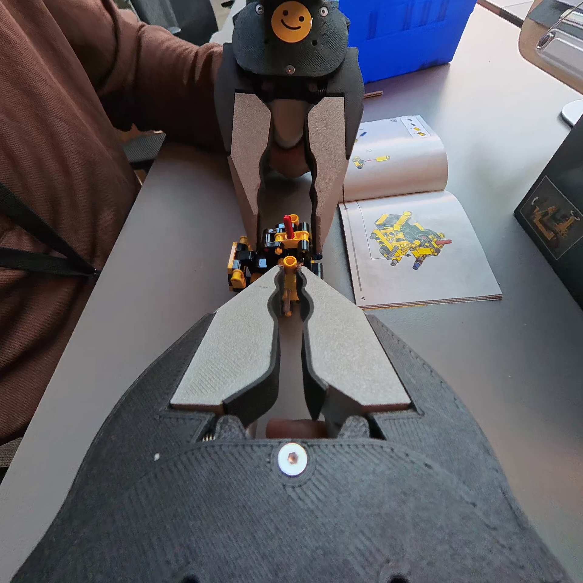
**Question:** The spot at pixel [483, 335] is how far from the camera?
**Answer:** 0.162 meters

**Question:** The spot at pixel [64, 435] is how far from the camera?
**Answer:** 0.167 meters

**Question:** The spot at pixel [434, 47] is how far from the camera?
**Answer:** 0.349 meters

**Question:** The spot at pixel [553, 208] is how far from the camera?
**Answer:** 0.173 meters

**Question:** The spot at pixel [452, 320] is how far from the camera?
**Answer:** 0.170 meters

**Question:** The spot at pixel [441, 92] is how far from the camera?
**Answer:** 0.332 meters

